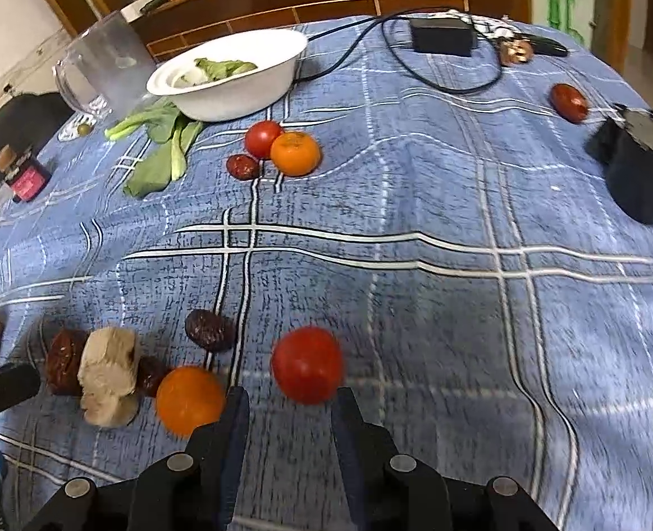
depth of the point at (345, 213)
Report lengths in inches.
It's roughly 7.6 in from the lens.
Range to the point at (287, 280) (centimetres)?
It's roughly 17.7 cm from the lens.
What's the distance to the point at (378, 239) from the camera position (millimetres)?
It's 182 mm away.
